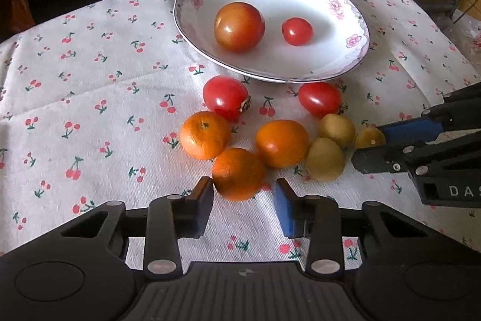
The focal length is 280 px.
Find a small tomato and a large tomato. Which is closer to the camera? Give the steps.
Small tomato: at (297, 31), depth ≈ 23.8 cm
Large tomato: at (239, 26), depth ≈ 21.5 cm
Compare the depths: 21.5 < 23.8
Answer: large tomato
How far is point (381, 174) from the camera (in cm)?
19.5
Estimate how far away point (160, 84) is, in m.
0.22
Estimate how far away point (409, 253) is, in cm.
5.8
